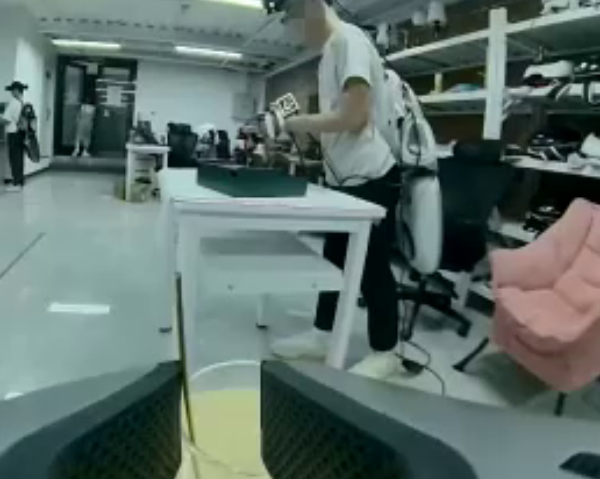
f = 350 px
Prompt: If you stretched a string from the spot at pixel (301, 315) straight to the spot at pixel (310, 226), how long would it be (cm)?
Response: Approximately 125.2 cm.

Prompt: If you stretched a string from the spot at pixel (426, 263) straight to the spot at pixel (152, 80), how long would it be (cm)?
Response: Approximately 489.8 cm.

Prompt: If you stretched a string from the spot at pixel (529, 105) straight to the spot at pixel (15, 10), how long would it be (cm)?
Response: Approximately 641.8 cm.

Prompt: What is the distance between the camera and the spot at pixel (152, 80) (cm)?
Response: Close to 466.7 cm.

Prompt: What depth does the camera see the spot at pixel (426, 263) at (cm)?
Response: Somewhere near 146.8 cm.

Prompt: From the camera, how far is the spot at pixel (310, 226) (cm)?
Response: Roughly 99.3 cm.

